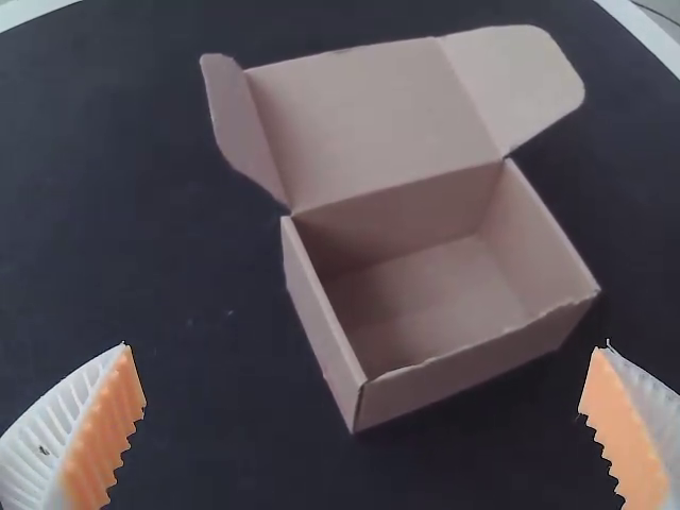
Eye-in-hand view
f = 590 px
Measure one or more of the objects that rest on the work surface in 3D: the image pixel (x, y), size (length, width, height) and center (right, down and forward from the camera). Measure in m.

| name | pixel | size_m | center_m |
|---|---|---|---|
| open cardboard box | [422, 267] | [0.260, 0.242, 0.153] | [0.058, -0.040, 0.405] |

